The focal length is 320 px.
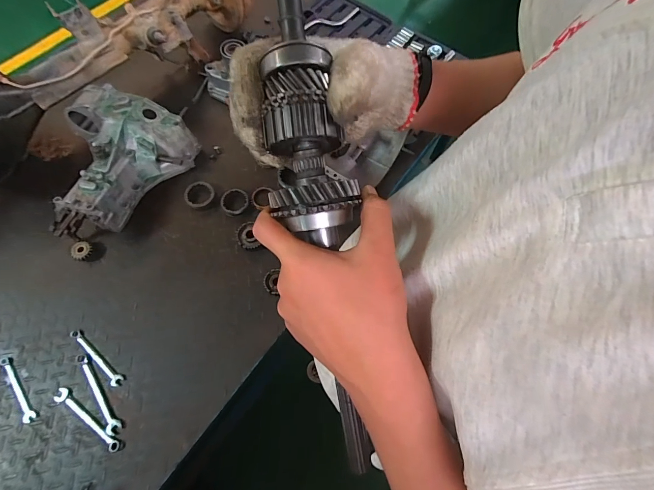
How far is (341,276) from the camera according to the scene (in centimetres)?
20.6

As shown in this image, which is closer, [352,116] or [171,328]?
[352,116]

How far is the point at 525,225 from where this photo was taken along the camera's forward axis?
0.18m

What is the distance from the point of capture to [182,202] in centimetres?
80.9

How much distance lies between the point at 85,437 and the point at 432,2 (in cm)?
254.2

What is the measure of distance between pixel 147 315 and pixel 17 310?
27.5 cm

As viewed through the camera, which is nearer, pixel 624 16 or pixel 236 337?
pixel 624 16

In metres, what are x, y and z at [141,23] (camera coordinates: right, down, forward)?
(-0.448, -0.537, 0.785)

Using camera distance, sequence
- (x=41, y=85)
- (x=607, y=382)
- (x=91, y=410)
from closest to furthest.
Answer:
(x=607, y=382) → (x=91, y=410) → (x=41, y=85)

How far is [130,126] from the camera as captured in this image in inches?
28.92

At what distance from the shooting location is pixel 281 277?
22.4cm

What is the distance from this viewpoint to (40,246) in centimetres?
76.9

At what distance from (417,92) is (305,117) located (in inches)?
5.63

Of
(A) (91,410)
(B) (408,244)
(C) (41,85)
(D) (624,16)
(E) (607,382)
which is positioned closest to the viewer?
(E) (607,382)

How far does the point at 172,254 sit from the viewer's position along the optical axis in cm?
73.6

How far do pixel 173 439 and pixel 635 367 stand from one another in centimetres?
71.7

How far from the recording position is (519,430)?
158 millimetres

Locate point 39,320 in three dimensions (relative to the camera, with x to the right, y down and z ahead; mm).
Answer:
(-606, 160, 684)

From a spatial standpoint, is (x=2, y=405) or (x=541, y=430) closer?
(x=541, y=430)

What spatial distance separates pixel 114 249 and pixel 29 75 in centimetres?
42.9

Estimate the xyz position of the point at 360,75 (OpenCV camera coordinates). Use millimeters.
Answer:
(21, -105, 201)

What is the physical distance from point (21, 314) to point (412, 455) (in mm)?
848

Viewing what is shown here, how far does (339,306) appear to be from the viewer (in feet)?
0.66
